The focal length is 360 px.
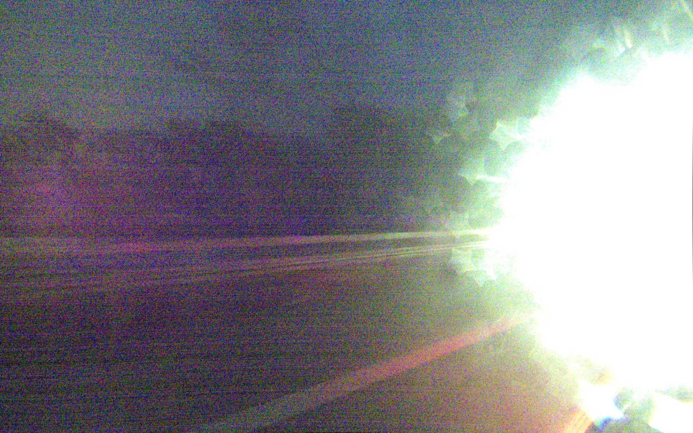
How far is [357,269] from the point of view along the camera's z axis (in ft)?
30.1

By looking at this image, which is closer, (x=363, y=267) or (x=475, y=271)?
(x=363, y=267)

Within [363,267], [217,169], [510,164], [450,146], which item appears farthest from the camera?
[450,146]

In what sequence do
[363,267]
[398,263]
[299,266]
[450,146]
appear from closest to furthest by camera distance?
[299,266], [363,267], [398,263], [450,146]

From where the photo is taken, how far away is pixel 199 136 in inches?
589

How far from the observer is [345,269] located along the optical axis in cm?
890

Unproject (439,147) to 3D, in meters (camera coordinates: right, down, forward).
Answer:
(19.27, -12.47, 71.02)

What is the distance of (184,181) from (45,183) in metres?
28.8

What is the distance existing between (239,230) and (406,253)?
317 inches

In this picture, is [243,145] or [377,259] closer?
[377,259]

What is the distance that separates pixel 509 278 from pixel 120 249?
866 cm

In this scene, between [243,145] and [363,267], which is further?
[243,145]

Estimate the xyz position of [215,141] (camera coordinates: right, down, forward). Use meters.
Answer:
(-6.07, -3.24, 17.16)

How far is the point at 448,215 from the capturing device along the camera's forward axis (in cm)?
2443

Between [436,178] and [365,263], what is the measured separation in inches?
2091

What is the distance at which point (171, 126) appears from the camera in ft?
47.0

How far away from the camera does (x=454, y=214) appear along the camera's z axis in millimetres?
24949

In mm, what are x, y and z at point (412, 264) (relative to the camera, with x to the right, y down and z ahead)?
(2039, 1454, 10439)

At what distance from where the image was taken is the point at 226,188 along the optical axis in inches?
579

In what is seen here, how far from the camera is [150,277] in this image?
5.93 meters

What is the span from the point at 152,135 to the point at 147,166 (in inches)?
2224

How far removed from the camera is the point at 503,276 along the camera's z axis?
9530 millimetres

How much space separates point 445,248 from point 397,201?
917 cm
